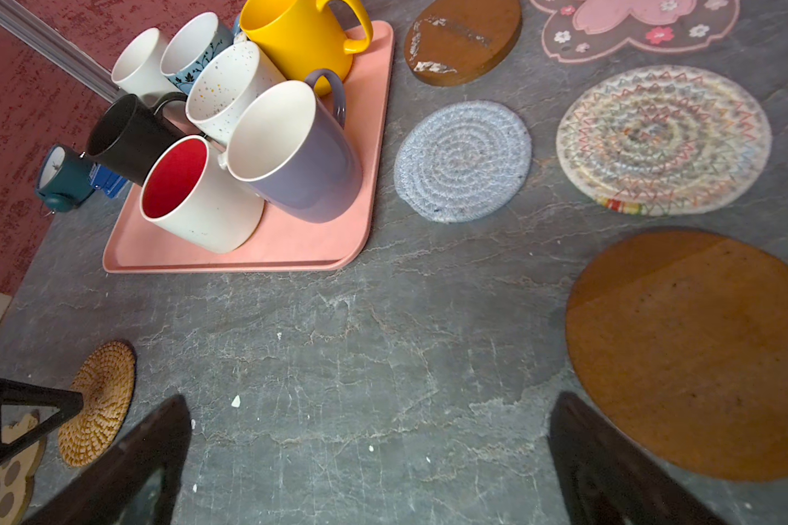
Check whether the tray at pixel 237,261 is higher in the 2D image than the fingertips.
Yes.
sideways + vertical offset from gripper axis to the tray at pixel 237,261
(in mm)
Aligning the claw with the tray at pixel 237,261 in the gripper's frame takes 122 mm to the left and 123 mm down.
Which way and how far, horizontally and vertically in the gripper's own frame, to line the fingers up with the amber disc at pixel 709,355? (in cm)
It's 17.0 cm to the right and 5.3 cm down in the gripper's frame.
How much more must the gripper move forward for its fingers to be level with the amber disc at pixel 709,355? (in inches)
Estimated 2.6 in.
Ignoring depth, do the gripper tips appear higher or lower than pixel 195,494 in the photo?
In the photo, the gripper tips appear higher than pixel 195,494.
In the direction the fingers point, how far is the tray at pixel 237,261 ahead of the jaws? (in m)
0.245 m in the pointing direction.
